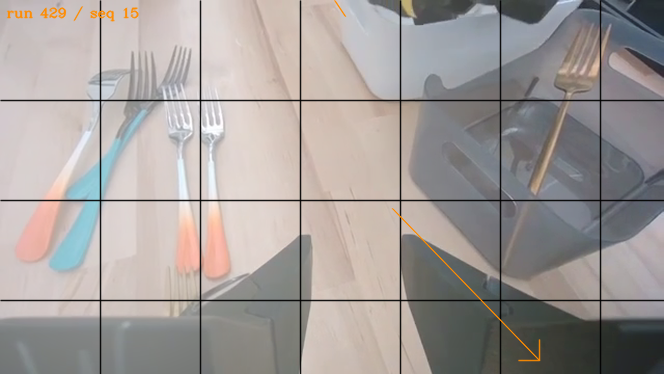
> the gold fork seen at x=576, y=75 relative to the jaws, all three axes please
17.9 centimetres right, then 4.7 centimetres up, then 17.5 centimetres forward
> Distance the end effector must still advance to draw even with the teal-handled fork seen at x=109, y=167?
roughly 15.7 centimetres
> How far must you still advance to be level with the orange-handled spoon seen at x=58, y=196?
roughly 13.0 centimetres
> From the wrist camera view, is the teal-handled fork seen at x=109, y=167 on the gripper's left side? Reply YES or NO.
YES
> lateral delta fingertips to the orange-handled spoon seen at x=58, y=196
20.9 centimetres left
